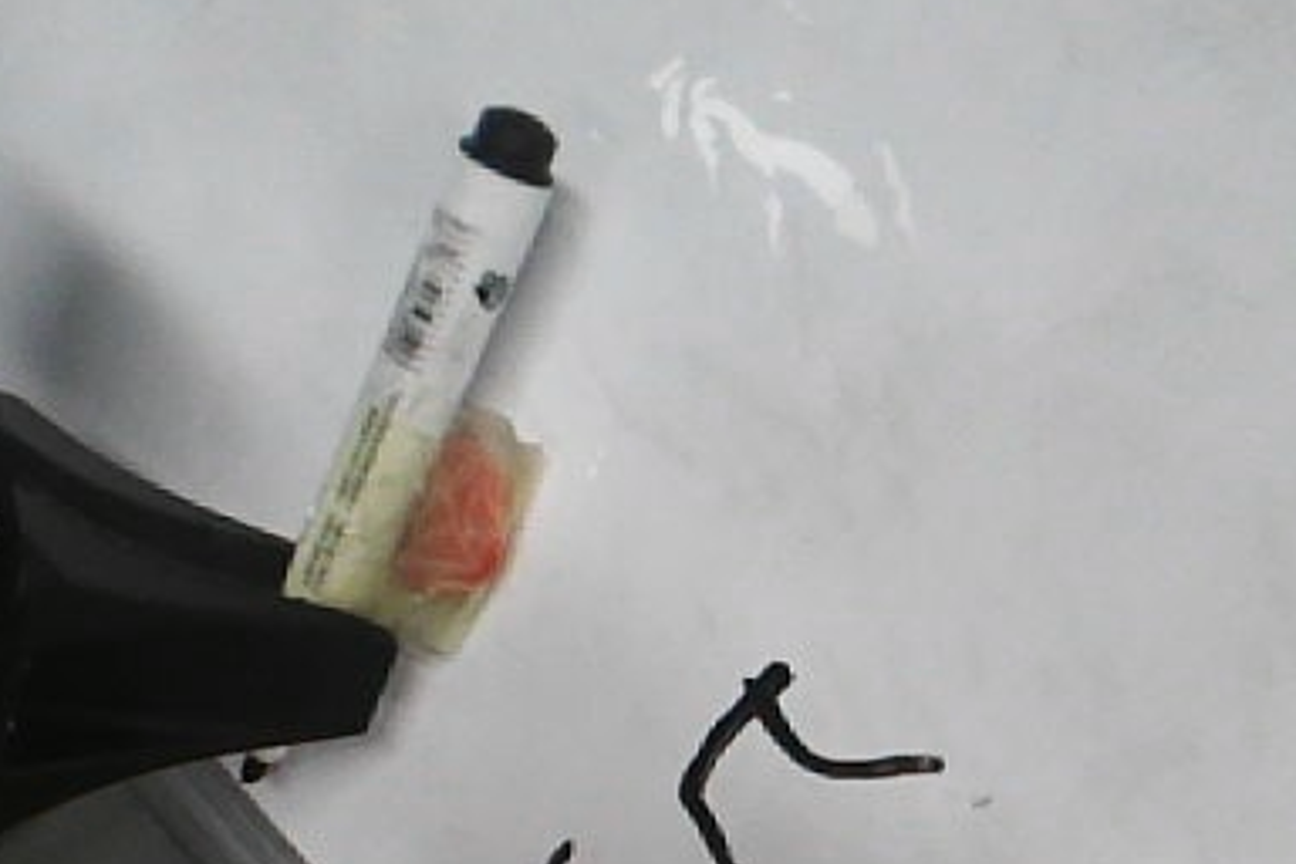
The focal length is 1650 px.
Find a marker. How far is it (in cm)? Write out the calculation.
Pixel: (484, 227)
Endpoints: (328, 606), (527, 115)
Span in pixels = sqrt((527 - 328)^2 + (606 - 115)^2) = 530 px
Real span ≈ 8.7 cm
Distance = focal length * real span / span in pixels = 1650 * 8.7 / 530 = 27.1 cm
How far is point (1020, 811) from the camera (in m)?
0.233
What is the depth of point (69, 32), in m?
0.355
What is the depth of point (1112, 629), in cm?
22.3
